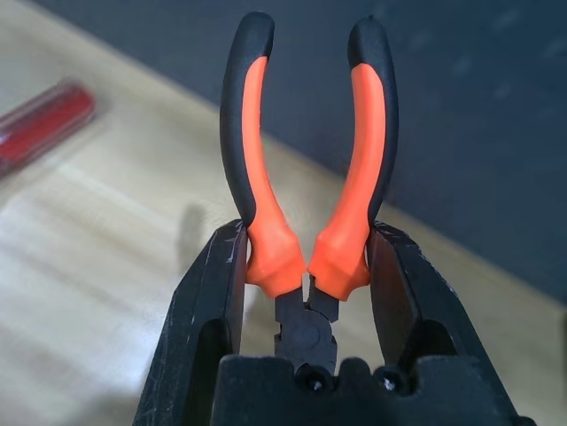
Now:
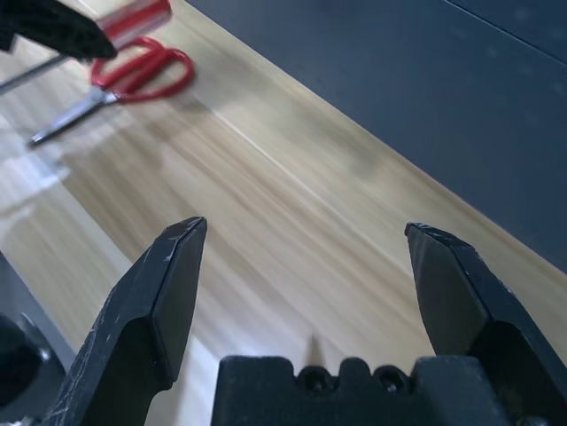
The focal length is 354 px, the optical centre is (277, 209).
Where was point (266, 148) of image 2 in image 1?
[137, 205]
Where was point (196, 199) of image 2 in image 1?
[39, 329]
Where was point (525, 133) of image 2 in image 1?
[460, 149]
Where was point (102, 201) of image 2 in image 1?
out of view
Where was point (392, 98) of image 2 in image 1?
[296, 110]
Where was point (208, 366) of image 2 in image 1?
out of view
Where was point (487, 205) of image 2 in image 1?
[416, 221]
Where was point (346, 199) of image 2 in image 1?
hidden
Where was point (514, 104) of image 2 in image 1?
[448, 118]
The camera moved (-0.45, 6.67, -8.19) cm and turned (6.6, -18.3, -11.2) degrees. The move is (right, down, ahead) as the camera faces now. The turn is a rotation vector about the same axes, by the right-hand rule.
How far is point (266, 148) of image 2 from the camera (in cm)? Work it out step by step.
Same point in image 1: (137, 205)
Lens distortion: small
With the camera's turn undone = (137, 205) rotated by (-6.6, 18.3, 11.2) degrees = (255, 230)
Disparity in y = 230 - 148 = 82 px
Pixels from centre = 230 - 209 = 21 px
Depth = (focal length * move down - pixels from centre * move ahead) / disparity = (354 * 6.67 - 21 * (-8.19)) / 82 = (2361.18 - (-171.99)) / 82 = 2533.17 / 82 = 30.9 cm
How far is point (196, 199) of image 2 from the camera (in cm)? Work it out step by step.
Same point in image 1: (39, 329)
Lens distortion: small
With the camera's turn undone = (39, 329) rotated by (-6.6, 18.3, 11.2) degrees = (153, 321)
Disparity in y = 321 - 199 = 122 px
Pixels from centre = 321 - 209 = 112 px
Depth = (focal length * move down - pixels from centre * move ahead) / disparity = (354 * 6.67 - 112 * (-8.19)) / 122 = (2361.18 - (-917.28)) / 122 = 3278.46 / 122 = 26.9 cm
